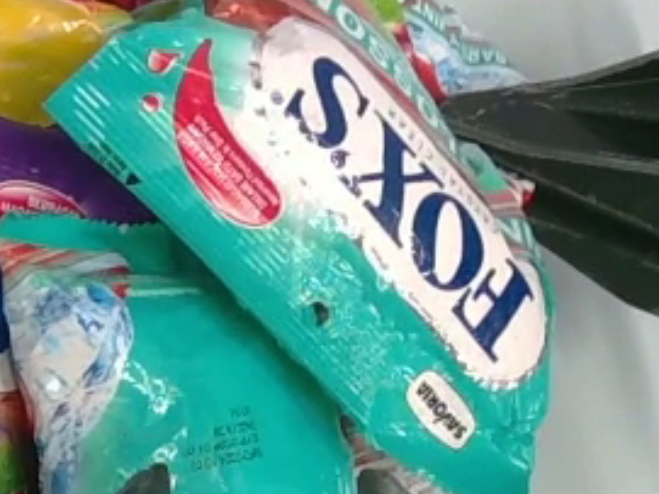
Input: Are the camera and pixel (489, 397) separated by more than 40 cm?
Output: No
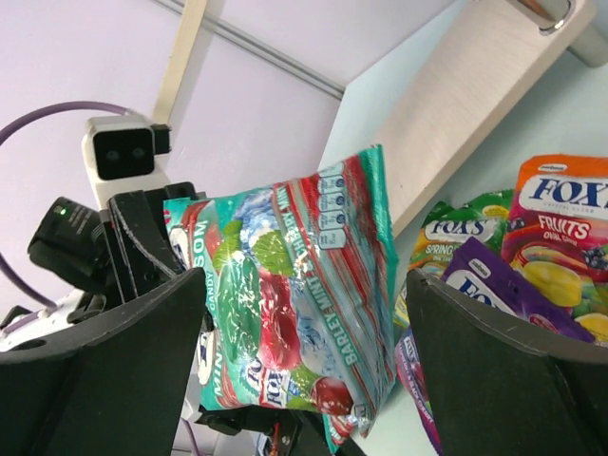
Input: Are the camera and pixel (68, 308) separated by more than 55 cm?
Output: No
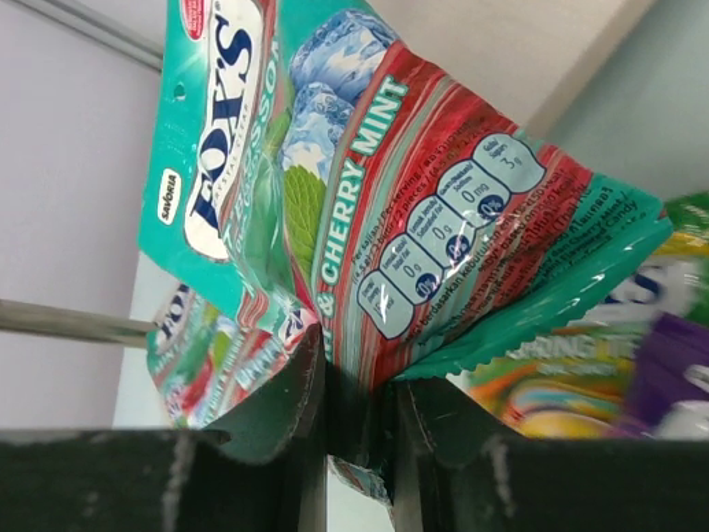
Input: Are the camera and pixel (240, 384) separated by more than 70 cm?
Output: No
